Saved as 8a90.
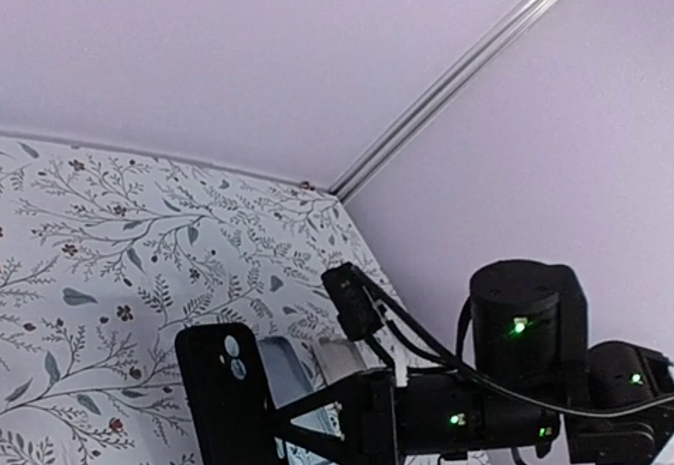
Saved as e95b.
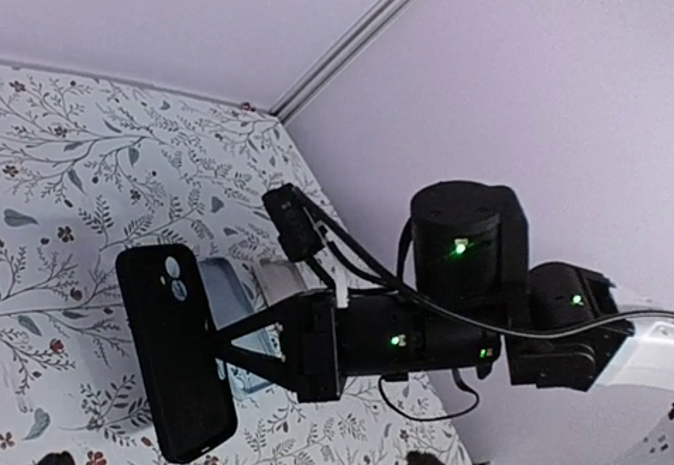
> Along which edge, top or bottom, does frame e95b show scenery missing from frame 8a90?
bottom
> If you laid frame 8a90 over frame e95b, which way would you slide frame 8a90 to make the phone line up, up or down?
up
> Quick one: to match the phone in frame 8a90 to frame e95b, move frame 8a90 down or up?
up
